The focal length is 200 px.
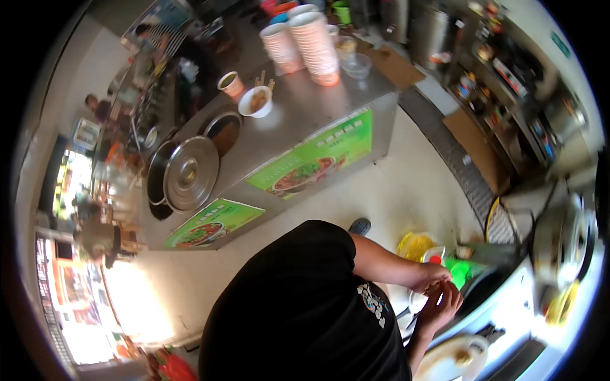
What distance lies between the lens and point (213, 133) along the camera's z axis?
1005 mm

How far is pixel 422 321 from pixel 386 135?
0.932 metres

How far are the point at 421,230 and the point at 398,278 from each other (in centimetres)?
101.4

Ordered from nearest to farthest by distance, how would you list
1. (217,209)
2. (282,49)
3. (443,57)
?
(282,49)
(217,209)
(443,57)

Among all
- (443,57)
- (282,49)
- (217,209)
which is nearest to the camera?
(282,49)

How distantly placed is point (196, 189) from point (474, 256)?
5.577 feet

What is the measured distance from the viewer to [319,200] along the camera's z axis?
1.520 m

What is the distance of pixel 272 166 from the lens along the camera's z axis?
0.825 metres

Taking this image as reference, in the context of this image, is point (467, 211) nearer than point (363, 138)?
No

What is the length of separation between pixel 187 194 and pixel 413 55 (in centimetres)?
206.8

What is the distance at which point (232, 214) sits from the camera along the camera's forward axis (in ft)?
3.478

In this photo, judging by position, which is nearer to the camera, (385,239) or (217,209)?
(217,209)

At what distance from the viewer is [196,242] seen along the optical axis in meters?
1.167

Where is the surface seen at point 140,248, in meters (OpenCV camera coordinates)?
(-2.500, 0.769, 1.983)

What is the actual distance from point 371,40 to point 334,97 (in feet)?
4.755

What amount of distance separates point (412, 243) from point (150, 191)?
5.737ft

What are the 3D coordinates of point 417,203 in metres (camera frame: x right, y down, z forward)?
(0.734, 0.054, 1.224)

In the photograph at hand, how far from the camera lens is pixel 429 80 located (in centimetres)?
121.4

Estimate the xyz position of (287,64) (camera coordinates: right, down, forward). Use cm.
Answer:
(-11.3, -61.7, 77.3)

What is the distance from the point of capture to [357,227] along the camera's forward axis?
1267mm

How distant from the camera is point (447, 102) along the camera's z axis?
1.172 m

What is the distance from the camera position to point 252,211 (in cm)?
112.9

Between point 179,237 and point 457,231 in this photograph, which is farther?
point 457,231
